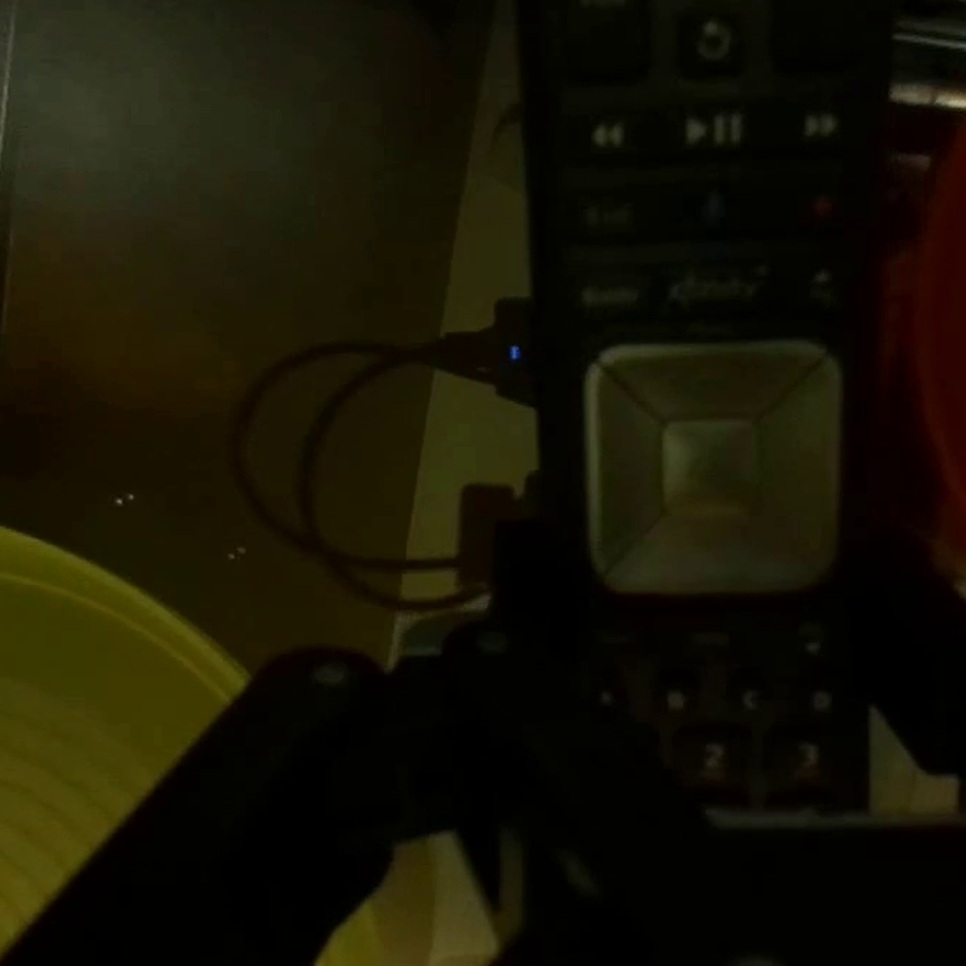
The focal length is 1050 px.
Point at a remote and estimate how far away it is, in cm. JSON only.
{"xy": [713, 466], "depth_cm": 14.2}
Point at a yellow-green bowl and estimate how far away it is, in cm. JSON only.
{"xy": [40, 659], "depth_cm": 20.0}
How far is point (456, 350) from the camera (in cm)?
27.8
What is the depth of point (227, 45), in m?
0.277
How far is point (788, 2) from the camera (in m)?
0.130
